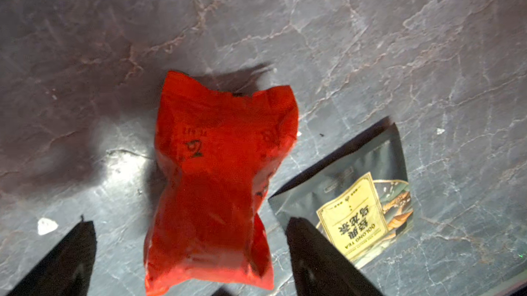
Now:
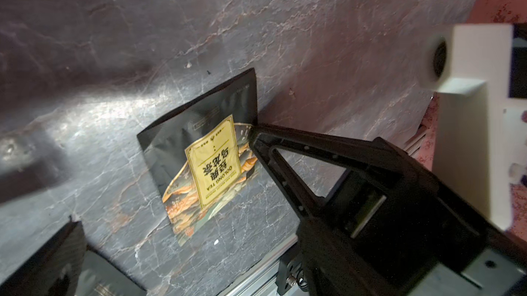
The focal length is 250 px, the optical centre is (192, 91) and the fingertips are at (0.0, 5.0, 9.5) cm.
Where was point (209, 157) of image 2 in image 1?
[345, 216]
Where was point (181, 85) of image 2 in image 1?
[293, 152]
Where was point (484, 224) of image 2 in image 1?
out of view
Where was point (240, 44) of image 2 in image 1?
[356, 99]
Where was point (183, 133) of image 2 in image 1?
[313, 197]
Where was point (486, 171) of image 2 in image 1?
out of view
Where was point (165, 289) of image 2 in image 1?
out of view
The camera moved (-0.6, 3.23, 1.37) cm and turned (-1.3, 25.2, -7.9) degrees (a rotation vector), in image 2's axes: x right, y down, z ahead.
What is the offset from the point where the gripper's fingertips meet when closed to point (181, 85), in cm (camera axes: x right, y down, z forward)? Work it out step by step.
Match in image 1: (293, 152)
Lens distortion: small
With the camera's turn undone = (293, 152) rotated by (1.3, -25.2, 7.9) degrees = (170, 147)
Shift in y = 147 - 85 = 62 px
Pixels from centre = 147 - 91 = 56 px
Depth = (focal length * move down - pixels from centre * move ahead) / shift = (250 * 3.23 - 56 * 1.37) / 62 = (807.5 - 76.72) / 62 = 730.78 / 62 = 11.8 cm
Right of the camera = (x - centre x) * depth / focal length = (181 - 192) * 11.8 / 250 = -0.5 cm
Down from the camera = (y - centre y) * depth / focal length = (85 - 91) * 11.8 / 250 = -0.3 cm
From the fingertips = (right, down, depth) - fingertips = (-0.5, -0.3, 11.8) - (0.0, 5.0, 9.5) = (-0.5, -5.3, 2.3) cm
Between the fingers? no
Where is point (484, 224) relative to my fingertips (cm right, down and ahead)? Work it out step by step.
Match in image 1: out of view, so can't triangulate
Depth by eye: about 10.4 cm
Right of the camera: about 12.2 cm
Down from the camera: about 5.2 cm
From the fingertips = (right, down, depth) - fingertips = (12.2, 5.2, 10.4) - (0.0, 5.0, 9.5) = (12.2, 0.2, 0.9) cm
Between the fingers? no
